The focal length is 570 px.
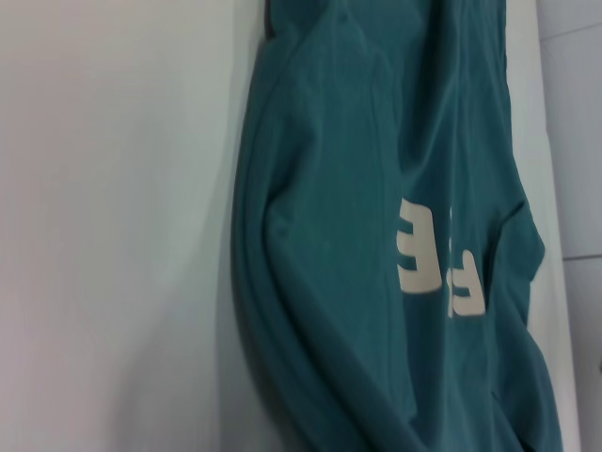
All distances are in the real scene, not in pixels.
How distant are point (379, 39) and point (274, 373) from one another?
0.652 ft

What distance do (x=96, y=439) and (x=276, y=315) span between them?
0.067 meters

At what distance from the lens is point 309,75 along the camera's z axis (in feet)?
0.718

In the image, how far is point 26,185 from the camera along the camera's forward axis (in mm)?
136

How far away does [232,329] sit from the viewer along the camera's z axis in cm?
19.3

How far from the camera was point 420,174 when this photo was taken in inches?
13.43

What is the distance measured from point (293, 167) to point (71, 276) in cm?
9.1

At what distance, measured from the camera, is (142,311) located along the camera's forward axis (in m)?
0.161

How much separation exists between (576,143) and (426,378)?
75.2cm

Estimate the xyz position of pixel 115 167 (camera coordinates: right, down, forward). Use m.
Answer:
(-0.050, -0.017, 0.159)

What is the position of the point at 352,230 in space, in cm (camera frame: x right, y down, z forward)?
(2.6, 0.0, 25.7)

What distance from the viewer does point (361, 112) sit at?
0.273 meters

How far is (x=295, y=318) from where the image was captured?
0.200m

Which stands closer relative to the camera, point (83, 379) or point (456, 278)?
point (83, 379)

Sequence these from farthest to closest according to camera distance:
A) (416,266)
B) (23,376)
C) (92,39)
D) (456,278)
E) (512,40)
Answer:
(512,40) → (456,278) → (416,266) → (92,39) → (23,376)

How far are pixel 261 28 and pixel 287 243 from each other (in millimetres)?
94

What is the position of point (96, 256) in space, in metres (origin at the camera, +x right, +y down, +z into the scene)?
(-0.052, 0.007, 0.150)

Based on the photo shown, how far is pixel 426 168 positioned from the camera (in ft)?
1.137

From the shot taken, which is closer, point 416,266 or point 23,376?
point 23,376

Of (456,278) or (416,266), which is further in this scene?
(456,278)

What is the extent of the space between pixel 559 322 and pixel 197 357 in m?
0.711

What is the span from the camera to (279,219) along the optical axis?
19.6 cm

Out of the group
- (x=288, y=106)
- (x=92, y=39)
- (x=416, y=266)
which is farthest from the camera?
(x=416, y=266)
